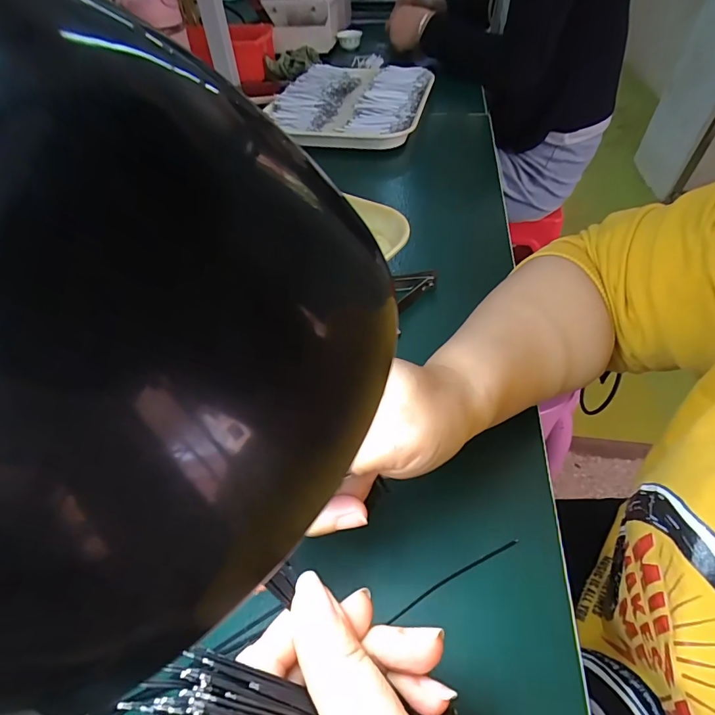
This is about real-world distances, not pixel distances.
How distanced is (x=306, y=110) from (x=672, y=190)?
1.839 m

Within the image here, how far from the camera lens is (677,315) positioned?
0.746ft

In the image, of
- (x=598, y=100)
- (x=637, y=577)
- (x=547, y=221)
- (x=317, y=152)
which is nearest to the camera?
(x=637, y=577)

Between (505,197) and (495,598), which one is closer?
(495,598)

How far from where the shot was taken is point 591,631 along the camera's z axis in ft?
0.919

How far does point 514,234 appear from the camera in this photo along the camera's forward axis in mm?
1031

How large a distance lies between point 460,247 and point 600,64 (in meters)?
0.411

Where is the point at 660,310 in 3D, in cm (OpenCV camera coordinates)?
(16.8, -2.6, 23.2)

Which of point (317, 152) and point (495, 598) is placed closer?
point (495, 598)

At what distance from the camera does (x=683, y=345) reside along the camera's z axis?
0.239 metres

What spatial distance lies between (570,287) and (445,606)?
195 millimetres

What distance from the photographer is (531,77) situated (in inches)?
28.09

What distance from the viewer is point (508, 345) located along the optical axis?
21.8cm

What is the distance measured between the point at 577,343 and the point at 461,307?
0.762 m

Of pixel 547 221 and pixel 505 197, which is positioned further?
pixel 547 221

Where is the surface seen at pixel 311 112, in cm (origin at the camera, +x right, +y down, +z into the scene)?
(-6.7, -35.6, 60.5)

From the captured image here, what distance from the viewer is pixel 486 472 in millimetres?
249

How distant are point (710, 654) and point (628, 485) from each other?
103.8cm

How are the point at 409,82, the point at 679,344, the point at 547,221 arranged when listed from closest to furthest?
the point at 679,344 < the point at 409,82 < the point at 547,221

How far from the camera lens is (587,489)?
104.1 cm

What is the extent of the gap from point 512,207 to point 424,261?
27.2cm

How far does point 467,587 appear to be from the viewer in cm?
21.5

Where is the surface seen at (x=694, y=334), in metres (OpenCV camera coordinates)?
(0.186, -0.012, 0.230)
